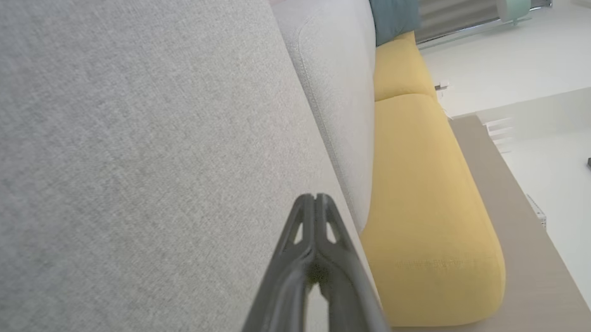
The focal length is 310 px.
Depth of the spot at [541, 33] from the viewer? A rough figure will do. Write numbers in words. two thousand five hundred twenty-two millimetres
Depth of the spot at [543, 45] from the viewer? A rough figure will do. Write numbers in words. two thousand three hundred ten millimetres
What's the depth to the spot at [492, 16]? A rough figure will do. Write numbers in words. three thousand one hundred seventy-seven millimetres
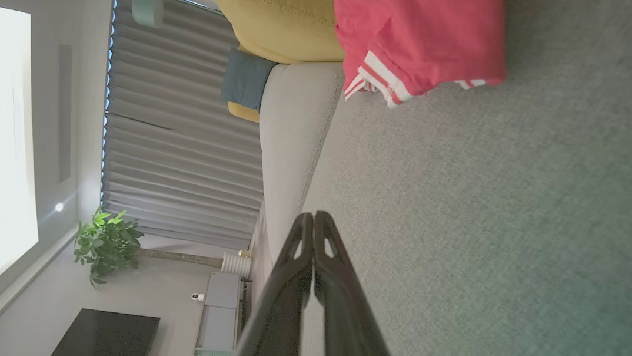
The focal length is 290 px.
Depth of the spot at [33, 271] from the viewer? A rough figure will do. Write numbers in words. two thousand eight hundred twenty-one millimetres
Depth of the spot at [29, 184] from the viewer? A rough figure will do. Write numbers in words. two thousand six hundred eighty-three millimetres
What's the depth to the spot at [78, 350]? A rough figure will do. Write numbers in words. two thousand one hundred ninety-three millimetres
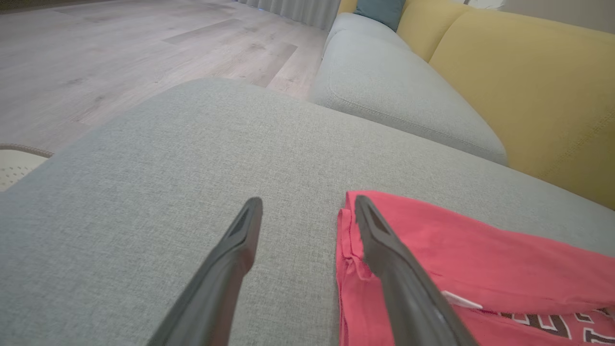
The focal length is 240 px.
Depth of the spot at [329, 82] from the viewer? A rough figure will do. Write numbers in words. six hundred thirty-nine millimetres
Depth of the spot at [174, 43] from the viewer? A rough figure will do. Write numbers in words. one thousand four hundred thirty-five millimetres
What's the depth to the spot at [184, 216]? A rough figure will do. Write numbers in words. one hundred eighty-five millimetres
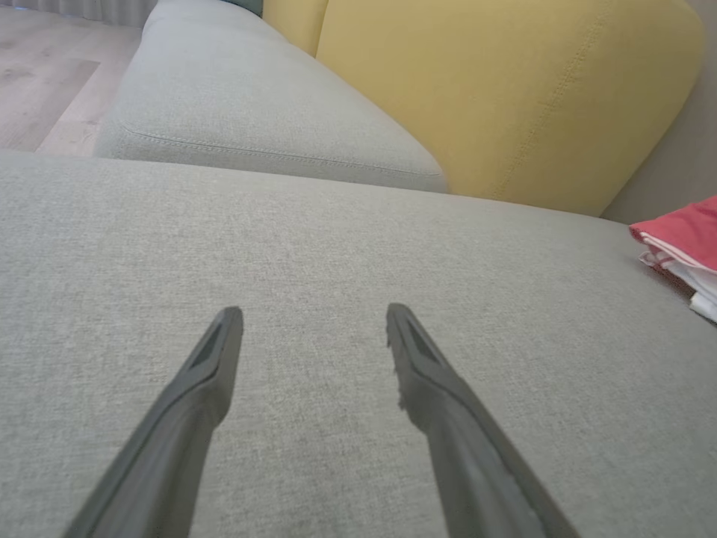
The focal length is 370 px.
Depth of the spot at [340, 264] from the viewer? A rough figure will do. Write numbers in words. two hundred thirty-eight millimetres
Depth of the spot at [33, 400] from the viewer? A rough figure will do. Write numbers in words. one hundred fifteen millimetres
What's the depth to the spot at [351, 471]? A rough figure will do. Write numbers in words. one hundred thirty-seven millimetres
